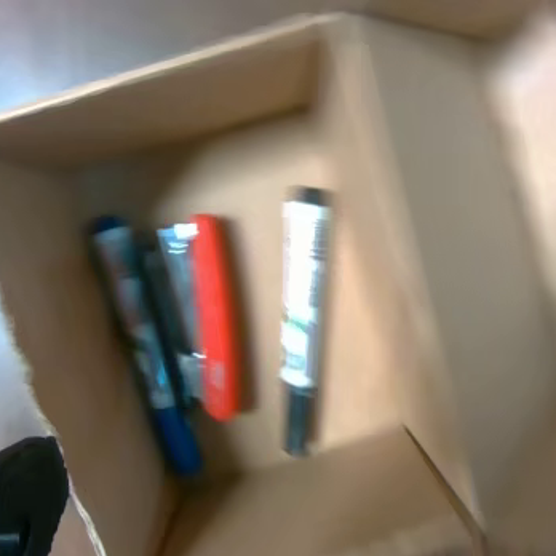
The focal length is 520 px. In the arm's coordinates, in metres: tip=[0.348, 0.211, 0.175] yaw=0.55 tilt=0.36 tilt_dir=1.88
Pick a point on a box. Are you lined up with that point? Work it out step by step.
Box: at (341, 508)
Going straight down, the gripper lands at: (283, 324)
Offset right in the image ≈ 0.024 m
Offset up in the image ≈ -0.073 m
Image right, in the arm's axes = (cos(yaw), sin(yaw)) = (cos(0.55), sin(0.55)) = (0.853, 0.523)
Image up, in the arm's axes = (-sin(yaw), cos(yaw)) = (-0.523, 0.853)
Move = offset right * image right + offset up * image up = 0.024 * (0.853, 0.523) + (-0.073) * (-0.523, 0.853) = (0.059, -0.050) m
Goal = tip + move = (0.348, 0.211) + (0.059, -0.050) = (0.407, 0.161) m
Distance to move = sqrt(0.059^2 + (-0.050)^2) = 0.077 m
Lined up (within 0.02 m)? 0.077 >= 0.02, so no
